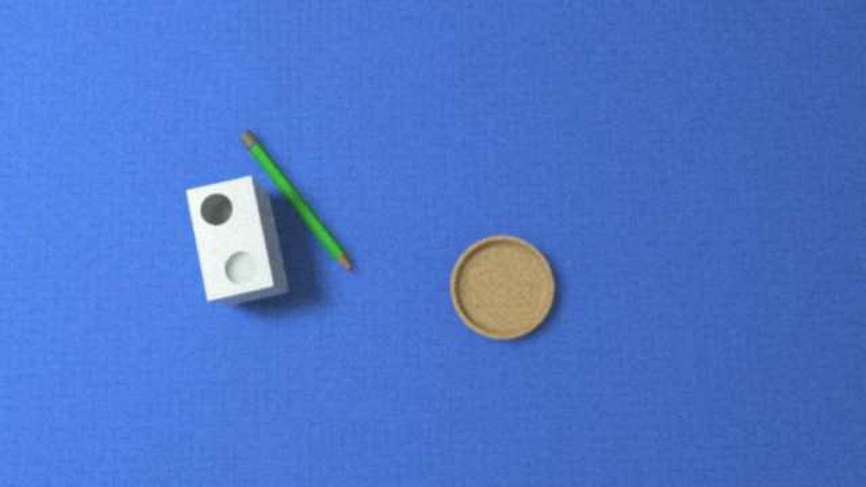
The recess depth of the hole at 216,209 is 1 inch.
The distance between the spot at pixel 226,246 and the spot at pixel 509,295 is 8 inches.
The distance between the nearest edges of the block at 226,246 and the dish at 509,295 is 5 inches.
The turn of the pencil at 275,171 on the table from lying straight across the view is 51°.
